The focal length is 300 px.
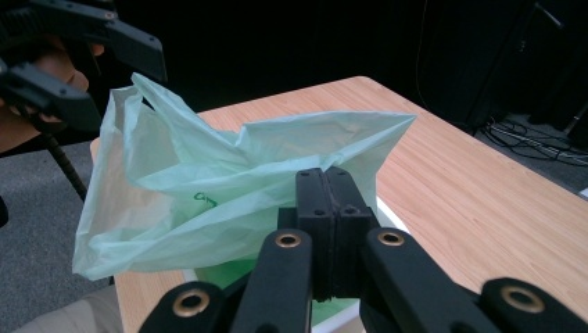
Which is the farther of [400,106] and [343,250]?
[400,106]

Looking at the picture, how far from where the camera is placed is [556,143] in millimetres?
1741

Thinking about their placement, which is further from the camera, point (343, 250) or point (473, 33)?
point (473, 33)

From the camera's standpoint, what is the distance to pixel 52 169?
1324mm

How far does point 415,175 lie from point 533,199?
0.17 metres

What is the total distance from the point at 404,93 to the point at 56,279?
1694 mm

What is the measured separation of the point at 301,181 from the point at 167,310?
0.06 m

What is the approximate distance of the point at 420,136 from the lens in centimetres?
54.5

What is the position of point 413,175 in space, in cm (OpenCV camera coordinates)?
(18.5, 1.4, 46.1)

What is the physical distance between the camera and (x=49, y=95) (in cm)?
14.6

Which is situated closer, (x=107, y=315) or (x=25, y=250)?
(x=107, y=315)

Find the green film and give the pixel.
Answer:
[264,181]

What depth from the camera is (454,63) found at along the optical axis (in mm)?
1463

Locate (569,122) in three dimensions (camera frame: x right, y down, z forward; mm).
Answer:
(1660, -263, 1802)

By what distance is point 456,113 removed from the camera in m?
1.59

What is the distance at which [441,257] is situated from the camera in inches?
13.84

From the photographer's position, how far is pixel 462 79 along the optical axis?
1489 mm

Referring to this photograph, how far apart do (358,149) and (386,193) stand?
308 mm
